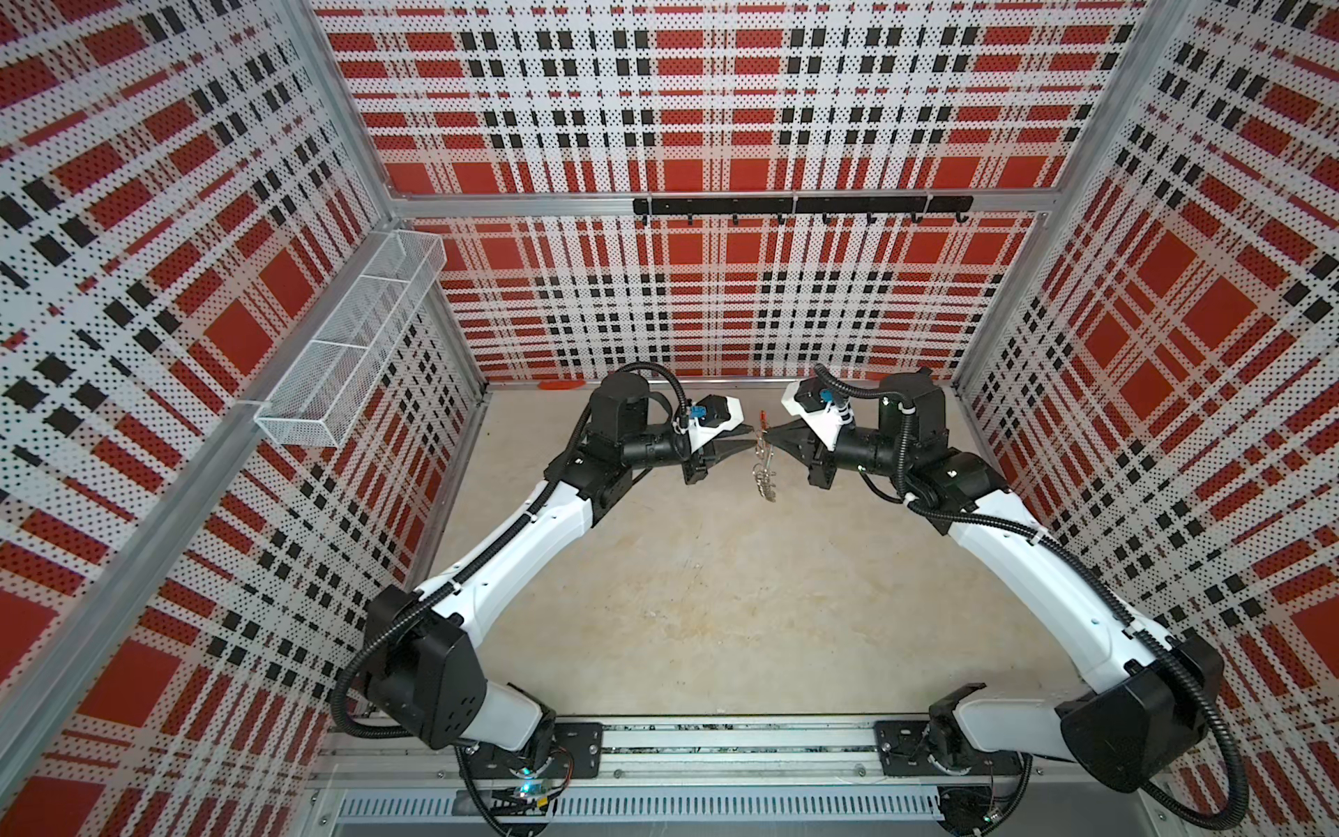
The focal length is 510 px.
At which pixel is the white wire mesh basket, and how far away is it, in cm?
(325, 391), 71.0 cm
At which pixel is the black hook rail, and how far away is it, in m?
(781, 207), 0.911 m
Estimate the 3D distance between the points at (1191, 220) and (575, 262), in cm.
98.9
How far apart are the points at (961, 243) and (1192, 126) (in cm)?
35.1
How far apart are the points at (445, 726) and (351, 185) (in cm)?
86.0
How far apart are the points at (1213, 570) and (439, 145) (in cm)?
130.6
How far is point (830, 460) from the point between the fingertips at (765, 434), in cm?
10.5
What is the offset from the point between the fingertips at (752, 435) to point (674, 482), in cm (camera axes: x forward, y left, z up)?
-1.1, 10.8, -6.4
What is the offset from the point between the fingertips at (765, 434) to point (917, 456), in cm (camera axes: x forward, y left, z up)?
-14.4, -14.9, -2.3
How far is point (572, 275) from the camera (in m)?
1.068
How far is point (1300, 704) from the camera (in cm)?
56.9
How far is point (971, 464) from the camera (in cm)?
54.3
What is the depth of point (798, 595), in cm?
90.5
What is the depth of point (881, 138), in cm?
85.5
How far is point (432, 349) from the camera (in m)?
1.105
